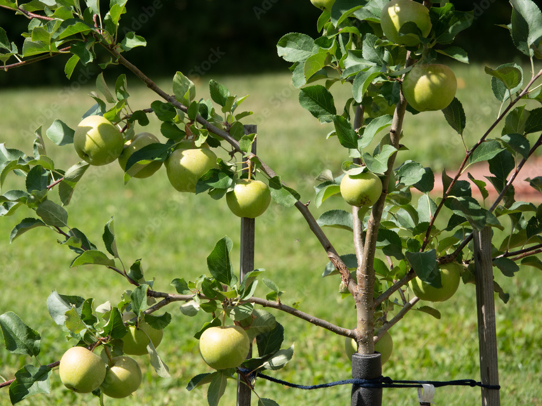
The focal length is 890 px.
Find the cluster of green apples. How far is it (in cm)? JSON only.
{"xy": [176, 164], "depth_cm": 120.4}
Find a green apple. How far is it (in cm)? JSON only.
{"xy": [429, 87], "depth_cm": 108.1}
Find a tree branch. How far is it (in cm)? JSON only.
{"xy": [262, 166], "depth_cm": 123.1}
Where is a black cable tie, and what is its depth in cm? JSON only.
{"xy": [369, 382], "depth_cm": 124.9}
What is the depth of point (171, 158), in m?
1.217
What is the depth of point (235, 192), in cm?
119.2
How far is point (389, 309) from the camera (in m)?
1.363
